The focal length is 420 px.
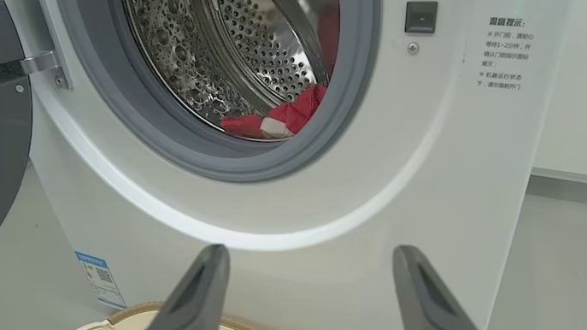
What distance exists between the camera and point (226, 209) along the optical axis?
0.469m

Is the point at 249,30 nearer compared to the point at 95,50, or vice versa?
the point at 95,50

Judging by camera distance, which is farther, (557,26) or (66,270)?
(66,270)

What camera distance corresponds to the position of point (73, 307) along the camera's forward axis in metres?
0.699

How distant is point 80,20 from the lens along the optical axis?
0.443m

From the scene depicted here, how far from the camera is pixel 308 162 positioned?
0.404m

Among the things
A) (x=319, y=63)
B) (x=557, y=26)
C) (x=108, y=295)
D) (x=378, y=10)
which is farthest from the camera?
(x=319, y=63)

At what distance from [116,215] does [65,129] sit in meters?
0.111

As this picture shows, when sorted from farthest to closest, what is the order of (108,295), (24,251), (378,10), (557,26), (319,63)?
(24,251) > (319,63) > (108,295) > (378,10) > (557,26)

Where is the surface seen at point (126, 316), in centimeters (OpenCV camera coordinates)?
(-20.1, 17.8, 47.7)

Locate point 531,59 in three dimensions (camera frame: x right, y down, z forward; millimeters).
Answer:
(154, -67, 288)

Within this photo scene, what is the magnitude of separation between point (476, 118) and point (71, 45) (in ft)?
1.315

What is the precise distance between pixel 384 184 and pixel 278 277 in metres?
0.168

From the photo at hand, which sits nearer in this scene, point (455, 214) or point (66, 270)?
point (455, 214)

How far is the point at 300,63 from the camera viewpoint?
76.0cm

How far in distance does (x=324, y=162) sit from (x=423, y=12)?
0.145 meters

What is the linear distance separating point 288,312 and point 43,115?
0.362 m

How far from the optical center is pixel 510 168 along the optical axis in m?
0.319

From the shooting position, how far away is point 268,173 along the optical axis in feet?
1.385

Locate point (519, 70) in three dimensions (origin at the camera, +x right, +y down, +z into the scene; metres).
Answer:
(0.149, -0.061, 0.293)

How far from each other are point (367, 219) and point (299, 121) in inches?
6.10

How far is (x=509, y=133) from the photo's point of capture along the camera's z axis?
0.311 meters

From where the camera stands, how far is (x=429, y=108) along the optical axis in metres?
0.341
